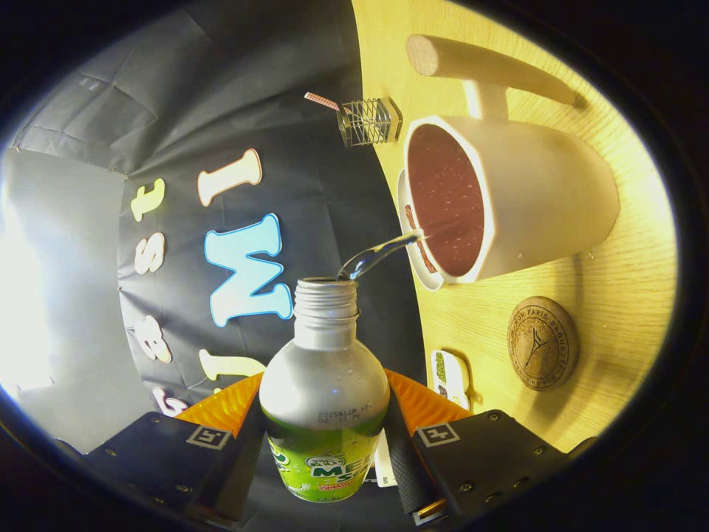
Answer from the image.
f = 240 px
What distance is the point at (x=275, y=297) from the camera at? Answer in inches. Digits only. 25.0
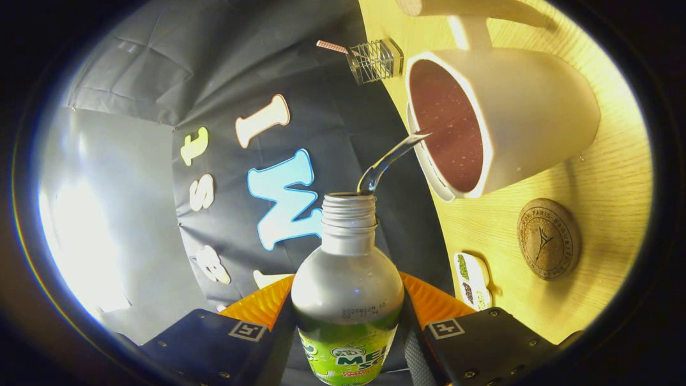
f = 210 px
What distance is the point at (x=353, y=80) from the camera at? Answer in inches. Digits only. 26.2
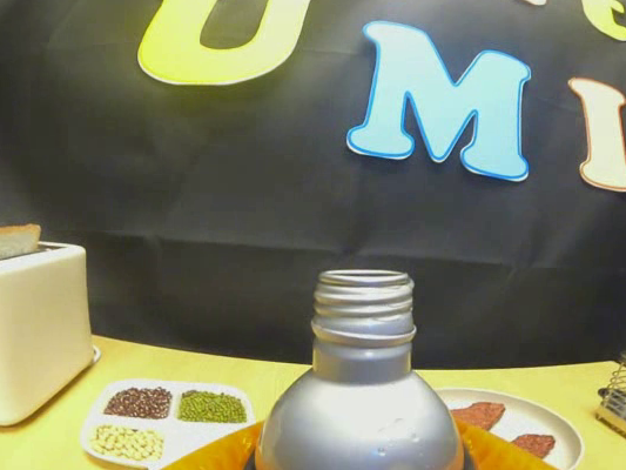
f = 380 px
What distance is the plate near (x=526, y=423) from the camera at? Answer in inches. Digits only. 12.0
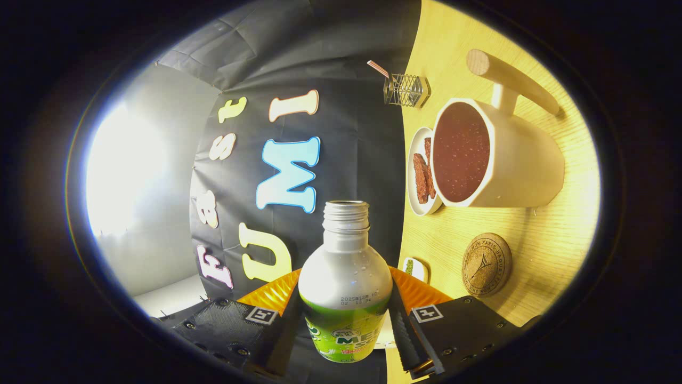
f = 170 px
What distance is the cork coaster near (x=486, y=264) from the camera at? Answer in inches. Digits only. 5.2
